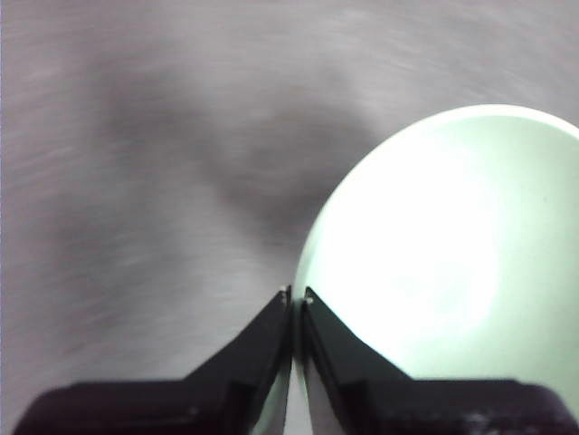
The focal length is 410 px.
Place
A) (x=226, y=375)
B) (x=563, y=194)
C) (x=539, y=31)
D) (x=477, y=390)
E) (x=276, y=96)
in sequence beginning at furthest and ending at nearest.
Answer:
(x=539, y=31) > (x=276, y=96) > (x=563, y=194) > (x=226, y=375) > (x=477, y=390)

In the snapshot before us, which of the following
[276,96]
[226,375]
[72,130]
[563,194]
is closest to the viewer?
[226,375]

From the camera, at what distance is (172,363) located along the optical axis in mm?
284

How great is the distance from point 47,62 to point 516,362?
1.168 ft

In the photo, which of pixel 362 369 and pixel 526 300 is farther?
pixel 526 300

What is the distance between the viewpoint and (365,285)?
164mm

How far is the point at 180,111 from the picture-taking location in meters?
0.322

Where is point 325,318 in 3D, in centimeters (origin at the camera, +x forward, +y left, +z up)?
(10.6, -0.7, -2.6)

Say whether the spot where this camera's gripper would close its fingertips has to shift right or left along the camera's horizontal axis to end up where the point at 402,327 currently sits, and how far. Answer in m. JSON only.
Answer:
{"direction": "right", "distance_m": 0.043}

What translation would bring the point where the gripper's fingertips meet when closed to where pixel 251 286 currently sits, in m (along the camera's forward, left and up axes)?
(0.182, 0.034, -0.021)

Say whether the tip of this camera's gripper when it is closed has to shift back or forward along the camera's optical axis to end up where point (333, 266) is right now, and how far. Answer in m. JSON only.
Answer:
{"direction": "forward", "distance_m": 0.031}

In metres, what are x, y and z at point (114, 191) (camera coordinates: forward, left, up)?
(0.300, 0.132, 0.019)

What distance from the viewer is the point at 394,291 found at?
0.171m

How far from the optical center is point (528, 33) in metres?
0.415

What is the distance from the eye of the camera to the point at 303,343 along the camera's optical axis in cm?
11.2

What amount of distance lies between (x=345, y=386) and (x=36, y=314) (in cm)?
27.4

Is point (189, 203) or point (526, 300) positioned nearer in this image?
point (526, 300)

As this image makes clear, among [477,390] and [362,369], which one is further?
[362,369]

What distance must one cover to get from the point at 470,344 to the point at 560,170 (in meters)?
0.078

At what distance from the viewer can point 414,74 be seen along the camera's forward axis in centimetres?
37.7

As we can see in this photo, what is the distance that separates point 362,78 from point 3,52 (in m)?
0.282

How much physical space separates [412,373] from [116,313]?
20.6 cm

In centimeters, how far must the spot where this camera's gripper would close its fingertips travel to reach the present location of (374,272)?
5.3

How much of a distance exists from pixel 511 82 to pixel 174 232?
0.342 meters

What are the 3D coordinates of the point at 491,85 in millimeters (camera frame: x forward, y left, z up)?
(392, -185, 126)

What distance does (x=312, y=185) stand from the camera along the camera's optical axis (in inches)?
13.10

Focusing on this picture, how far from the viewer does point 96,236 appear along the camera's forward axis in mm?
291
